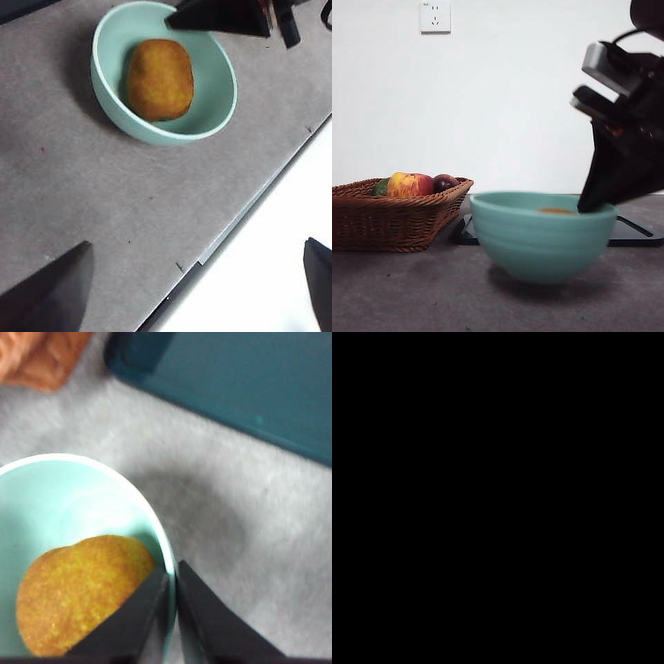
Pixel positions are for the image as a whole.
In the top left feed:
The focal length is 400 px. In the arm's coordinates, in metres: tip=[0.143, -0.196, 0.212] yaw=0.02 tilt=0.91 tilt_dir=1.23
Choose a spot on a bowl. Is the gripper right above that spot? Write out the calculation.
Bowl: pixel (211, 92)
Spot straight below the gripper: (89, 313)
Offset right in the image ≈ 0.077 m
Offset up in the image ≈ 0.180 m
Image right, in the arm's axes = (cos(yaw), sin(yaw)) = (cos(0.02), sin(0.02)) = (1.000, 0.020)
Image up, in the arm's axes = (-sin(yaw), cos(yaw)) = (-0.020, 1.000)
Move = offset right × image right + offset up × image up = 0.077 × (1.000, 0.020) + 0.180 × (-0.020, 1.000) = (0.073, 0.182) m
Target = tip + move = (0.143, -0.196) + (0.073, 0.182) = (0.216, -0.014) m
Length of the move = √(0.073² + 0.182²) = 0.196 m
Lined up (within 0.02 m)? 0.196 ≥ 0.02, so no
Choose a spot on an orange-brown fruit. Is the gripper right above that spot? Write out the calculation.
Orange-brown fruit: pixel (160, 78)
Spot straight below the gripper: (89, 313)
Offset right in the image ≈ 0.024 m
Offset up in the image ≈ 0.169 m
Image right, in the arm's axes = (cos(yaw), sin(yaw)) = (cos(0.02), sin(0.02)) = (1.000, 0.020)
Image up, in the arm's axes = (-sin(yaw), cos(yaw)) = (-0.020, 1.000)
Move = offset right × image right + offset up × image up = 0.024 × (1.000, 0.020) + 0.169 × (-0.020, 1.000) = (0.021, 0.169) m
Target = tip + move = (0.143, -0.196) + (0.021, 0.169) = (0.164, -0.027) m
Length of the move = √(0.021² + 0.169²) = 0.170 m
Lined up (within 0.02 m)? 0.170 ≥ 0.02, so no
